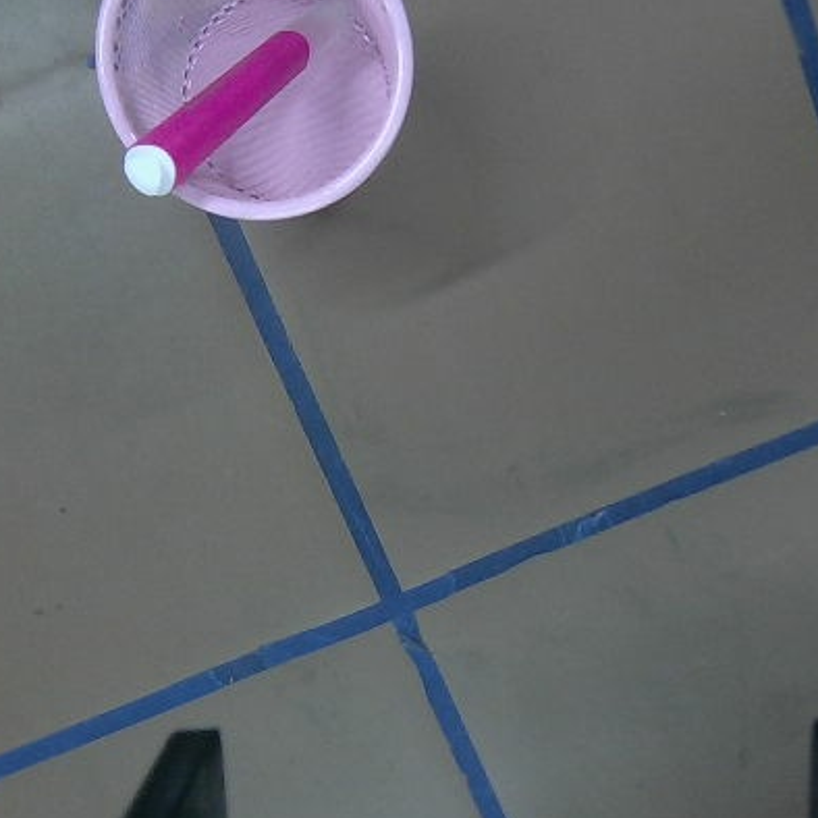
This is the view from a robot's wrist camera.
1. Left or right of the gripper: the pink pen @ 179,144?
left
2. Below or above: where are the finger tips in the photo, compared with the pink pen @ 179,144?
below
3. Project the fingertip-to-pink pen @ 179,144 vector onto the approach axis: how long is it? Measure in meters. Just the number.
0.125
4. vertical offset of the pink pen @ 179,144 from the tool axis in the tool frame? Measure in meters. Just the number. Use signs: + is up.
0.116
